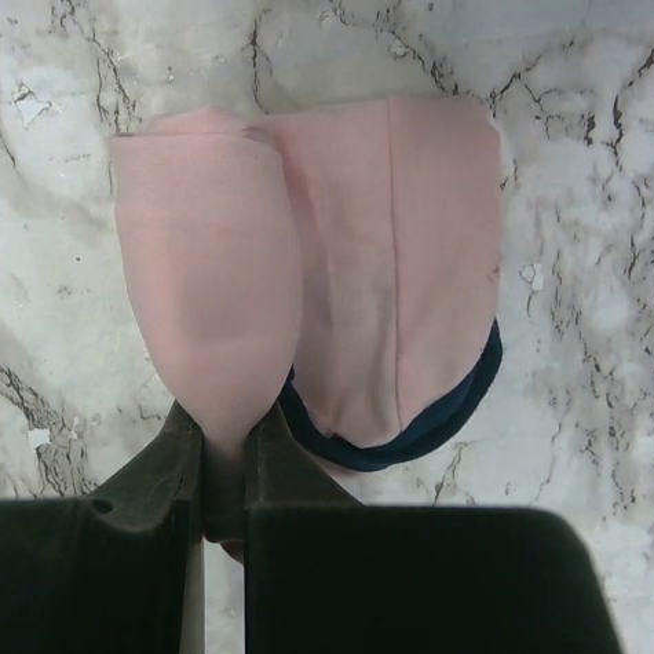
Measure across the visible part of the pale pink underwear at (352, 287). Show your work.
Actual span ~ 8.3 cm
Edge pixels: (141, 326), (497, 261)
Span in pixels = sqrt((497 - 141)**2 + (326 - 261)**2) = 362 px
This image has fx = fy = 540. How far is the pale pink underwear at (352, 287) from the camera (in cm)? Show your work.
Depth = focal length * actual span / span in pixels = 540 * 8.3 / 362 = 12.4 cm
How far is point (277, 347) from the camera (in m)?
0.11
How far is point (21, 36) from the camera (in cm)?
13.7
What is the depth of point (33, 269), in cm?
15.1
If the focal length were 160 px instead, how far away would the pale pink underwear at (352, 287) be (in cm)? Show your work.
Depth = focal length * actual span / span in pixels = 160 * 8.3 / 362 = 3.7 cm
